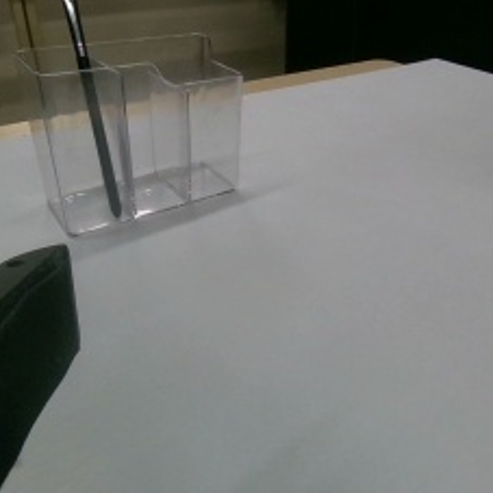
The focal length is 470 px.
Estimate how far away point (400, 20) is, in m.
1.373
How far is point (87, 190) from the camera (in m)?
0.282
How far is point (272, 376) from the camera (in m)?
0.211
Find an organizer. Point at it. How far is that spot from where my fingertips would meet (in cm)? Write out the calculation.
Where the fingertips would meet: pixel (284, 263), depth ~ 11.4 cm
Organizer: pixel (161, 94), depth ~ 27.7 cm
Ahead = object depth - fingertip depth = 27.7 - 11.4 = 16.3 cm
Right of the fingertips ~ -5.8 cm
Down from the fingertips ~ -8.9 cm
Total distance = sqrt(ahead**2 + right**2 + down**2) = sqrt(16.3**2 + (-5.8)**2 + (-8.9)**2) = 19.5 cm
